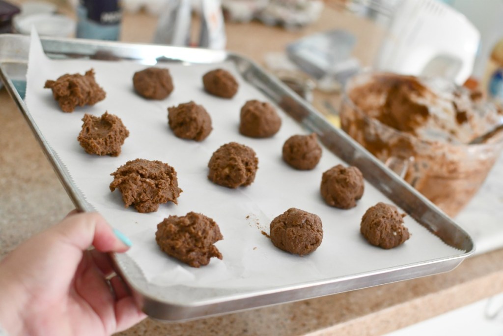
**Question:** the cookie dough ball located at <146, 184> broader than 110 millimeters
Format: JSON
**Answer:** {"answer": false}

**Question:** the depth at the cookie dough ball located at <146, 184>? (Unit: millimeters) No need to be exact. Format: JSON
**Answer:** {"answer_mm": 537}

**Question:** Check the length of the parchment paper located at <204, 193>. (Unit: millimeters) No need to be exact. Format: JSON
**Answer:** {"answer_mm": 374}

